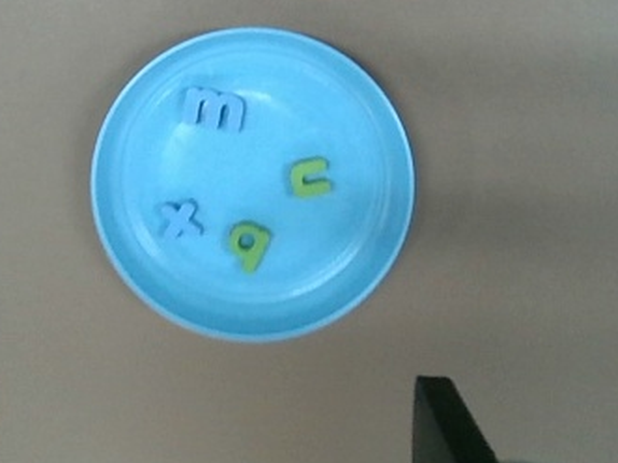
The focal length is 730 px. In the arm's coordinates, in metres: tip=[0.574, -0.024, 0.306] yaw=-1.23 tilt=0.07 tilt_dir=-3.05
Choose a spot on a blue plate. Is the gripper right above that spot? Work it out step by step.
Blue plate: at (254, 174)
Where the gripper would land: (239, 165)
Gap right in the image: about 0.010 m
Gap up in the image: about -0.006 m
Image right, in the arm's axes = (cos(yaw), sin(yaw)) = (cos(-1.23), sin(-1.23)) = (0.334, -0.942)
Image up, in the arm's axes = (-sin(yaw), cos(yaw)) = (0.942, 0.334)
Move = gap right * image right + gap up * image up = 0.010 * (0.334, -0.942) + (-0.006) * (0.942, 0.334) = (-0.002, -0.011) m
Target = tip + move = (0.574, -0.024) + (-0.002, -0.011) = (0.572, -0.035) m
Length of the move = sqrt((-0.002)^2 + (-0.011)^2) = 0.011 m
Lined up (within 0.02 m)? 0.011 < 0.02, so yes
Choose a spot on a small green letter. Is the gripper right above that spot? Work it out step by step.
Small green letter: at (251, 238)
Where the gripper would land: (239, 165)
Gap right in the image: about 0.006 m
Gap up in the image: about -0.049 m
Image right, in the arm's axes = (cos(yaw), sin(yaw)) = (cos(-1.23), sin(-1.23)) = (0.334, -0.942)
Image up, in the arm's axes = (-sin(yaw), cos(yaw)) = (0.942, 0.334)
Move = gap right * image right + gap up * image up = 0.006 * (0.334, -0.942) + (-0.049) * (0.942, 0.334) = (-0.044, -0.022) m
Target = tip + move = (0.574, -0.024) + (-0.044, -0.022) = (0.530, -0.046) m
Length of the move = sqrt((-0.044)^2 + (-0.022)^2) = 0.049 m
Lined up (within 0.02 m)? 0.049 >= 0.02, so no
